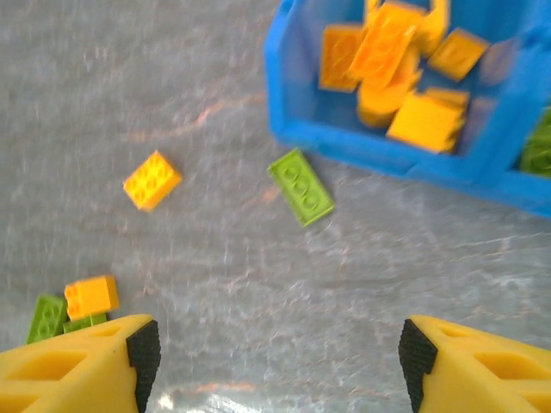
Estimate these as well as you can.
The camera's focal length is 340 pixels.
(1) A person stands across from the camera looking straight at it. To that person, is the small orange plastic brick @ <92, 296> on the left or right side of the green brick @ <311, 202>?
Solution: right
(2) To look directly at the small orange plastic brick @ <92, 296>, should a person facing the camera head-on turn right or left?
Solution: right
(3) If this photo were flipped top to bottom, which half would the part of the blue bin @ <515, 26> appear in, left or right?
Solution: right
